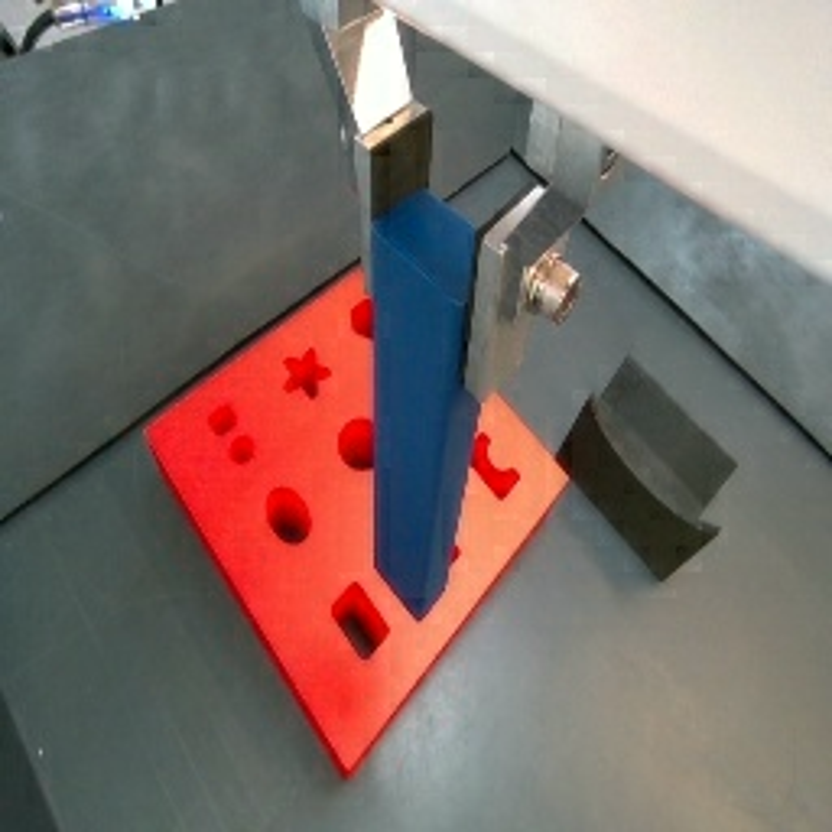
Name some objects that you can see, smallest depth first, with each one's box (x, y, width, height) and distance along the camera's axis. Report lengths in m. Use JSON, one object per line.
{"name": "red shape sorter board", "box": [146, 270, 420, 504], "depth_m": 0.371}
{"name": "black curved block", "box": [559, 358, 175, 220], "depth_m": 0.470}

